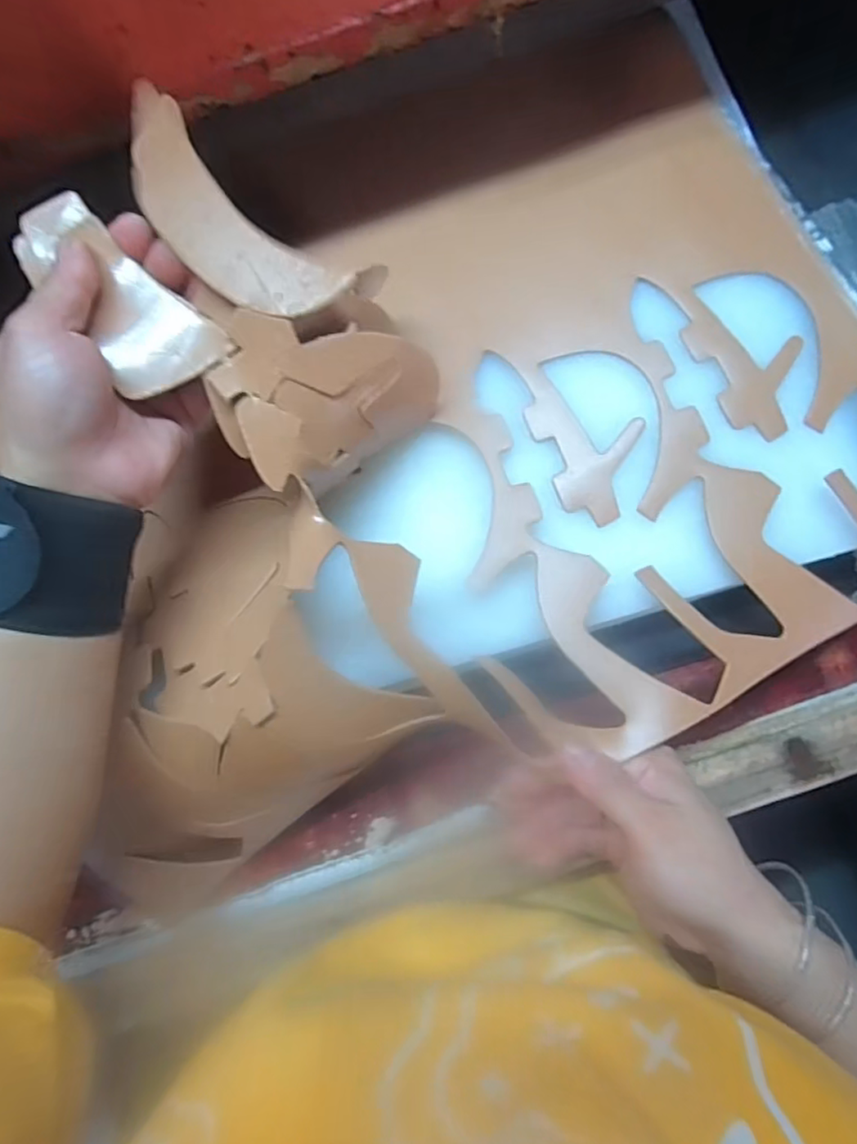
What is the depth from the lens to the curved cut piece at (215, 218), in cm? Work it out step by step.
Opposite edges: (133, 89), (381, 288)
Actual size parallel to the image plane: about 12.7 cm
Size in pixels = sqrt((381 - 133)^2 + (288 - 89)^2) = 318 px
Focal length: about 590 px
Distance = focal length * actual size / size in pixels = 590 * 12.7 / 318 = 23.6 cm
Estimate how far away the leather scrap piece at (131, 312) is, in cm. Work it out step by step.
Opposite edges: (23, 214), (190, 381)
Actual size parallel to the image plane: about 9.7 cm
Size in pixels = sqrt((190 - 23)^2 + (381 - 214)^2) = 236 px
Distance = focal length * actual size / size in pixels = 590 * 9.7 / 236 = 24.2 cm
